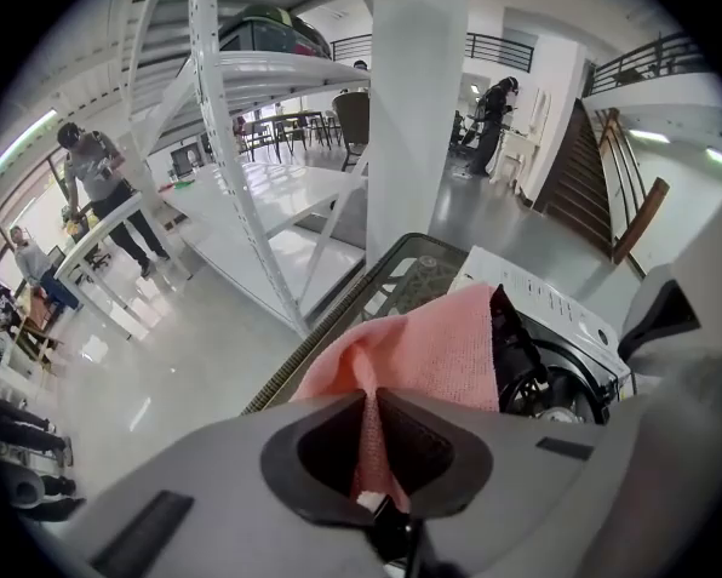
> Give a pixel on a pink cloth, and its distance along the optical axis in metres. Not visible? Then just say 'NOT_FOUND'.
(436,348), 0.120 m
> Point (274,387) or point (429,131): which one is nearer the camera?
point (274,387)
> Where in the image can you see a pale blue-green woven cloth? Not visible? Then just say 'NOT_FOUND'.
NOT_FOUND
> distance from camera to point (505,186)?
2.126 m
